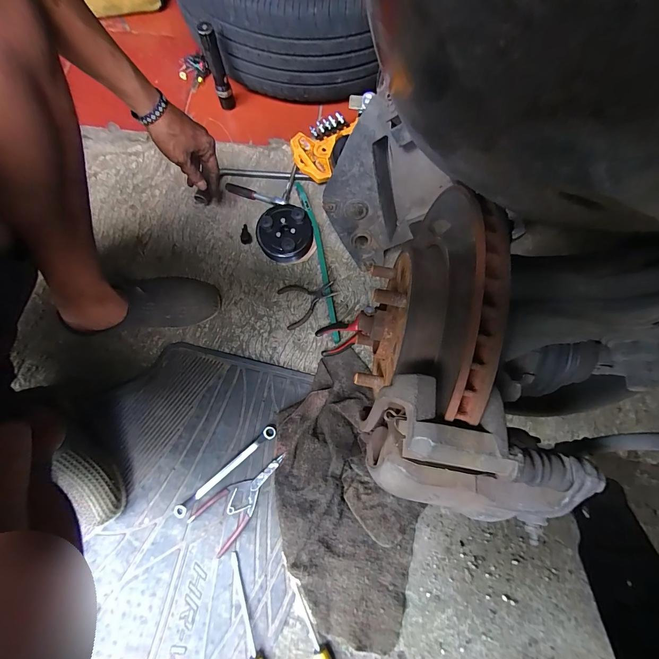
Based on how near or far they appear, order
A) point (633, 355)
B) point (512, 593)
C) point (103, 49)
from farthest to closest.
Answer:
point (512, 593) > point (103, 49) > point (633, 355)

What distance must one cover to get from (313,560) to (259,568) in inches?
3.68

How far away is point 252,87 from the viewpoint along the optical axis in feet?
2.37

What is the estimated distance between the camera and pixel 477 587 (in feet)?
1.76

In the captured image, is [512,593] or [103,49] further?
[512,593]

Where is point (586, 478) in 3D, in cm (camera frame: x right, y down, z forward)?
(14.5, 8.4, 17.9)

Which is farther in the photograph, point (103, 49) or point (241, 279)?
point (241, 279)

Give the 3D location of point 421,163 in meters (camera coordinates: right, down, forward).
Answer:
(0.130, -0.235, 0.449)

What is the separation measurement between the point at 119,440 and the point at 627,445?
71.0 cm

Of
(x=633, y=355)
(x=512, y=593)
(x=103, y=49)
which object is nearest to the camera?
(x=633, y=355)

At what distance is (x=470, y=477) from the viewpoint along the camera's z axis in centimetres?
20.5

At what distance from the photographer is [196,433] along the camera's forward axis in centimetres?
59.6

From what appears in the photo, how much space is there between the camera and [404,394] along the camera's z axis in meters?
0.20

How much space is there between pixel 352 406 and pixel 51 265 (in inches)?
20.52

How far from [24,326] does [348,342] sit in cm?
62.6

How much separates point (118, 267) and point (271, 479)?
0.52 meters

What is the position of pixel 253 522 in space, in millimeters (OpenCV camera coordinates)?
(-133, 338, 558)

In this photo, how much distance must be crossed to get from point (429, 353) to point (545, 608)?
2.009 feet

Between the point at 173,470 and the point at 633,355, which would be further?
the point at 173,470

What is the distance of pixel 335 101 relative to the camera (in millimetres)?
729

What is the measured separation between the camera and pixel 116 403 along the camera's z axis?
23.39 inches

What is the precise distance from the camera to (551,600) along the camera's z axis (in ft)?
1.76

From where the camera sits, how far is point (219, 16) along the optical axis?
605 mm
